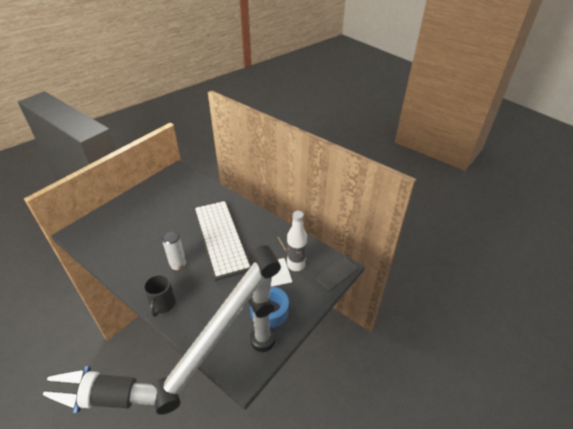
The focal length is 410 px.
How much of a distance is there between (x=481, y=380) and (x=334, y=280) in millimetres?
1029

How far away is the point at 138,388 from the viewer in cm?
88.6

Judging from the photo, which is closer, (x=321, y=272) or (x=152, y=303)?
(x=152, y=303)

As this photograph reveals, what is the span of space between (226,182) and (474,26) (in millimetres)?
1719

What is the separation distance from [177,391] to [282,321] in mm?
398

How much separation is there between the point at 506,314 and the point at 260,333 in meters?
1.55

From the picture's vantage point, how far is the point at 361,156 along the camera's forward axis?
57.46 inches

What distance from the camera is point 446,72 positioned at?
104.51 inches

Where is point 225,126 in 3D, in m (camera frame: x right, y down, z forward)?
(-0.277, -0.398, 1.854)

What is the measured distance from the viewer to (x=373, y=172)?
1446 mm

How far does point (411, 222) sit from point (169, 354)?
1596 mm

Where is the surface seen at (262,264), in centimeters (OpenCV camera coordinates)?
(-5.3, 11.2, 91.2)

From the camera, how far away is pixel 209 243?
142.8 centimetres

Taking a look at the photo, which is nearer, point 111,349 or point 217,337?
point 217,337

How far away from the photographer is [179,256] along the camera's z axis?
1.32m

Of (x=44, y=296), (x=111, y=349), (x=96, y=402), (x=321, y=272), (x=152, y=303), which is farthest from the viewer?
(x=44, y=296)

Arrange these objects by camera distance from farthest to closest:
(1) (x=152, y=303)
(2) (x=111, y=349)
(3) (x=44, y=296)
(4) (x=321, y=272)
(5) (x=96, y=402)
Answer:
1. (3) (x=44, y=296)
2. (2) (x=111, y=349)
3. (4) (x=321, y=272)
4. (1) (x=152, y=303)
5. (5) (x=96, y=402)

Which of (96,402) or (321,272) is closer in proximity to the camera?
(96,402)

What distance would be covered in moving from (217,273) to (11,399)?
3.975 feet

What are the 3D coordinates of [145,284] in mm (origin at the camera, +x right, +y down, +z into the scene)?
(-416, 207, 1212)

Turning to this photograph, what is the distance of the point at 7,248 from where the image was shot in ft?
7.83

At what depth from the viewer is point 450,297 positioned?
7.098 feet

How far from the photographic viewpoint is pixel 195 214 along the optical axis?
154.0cm
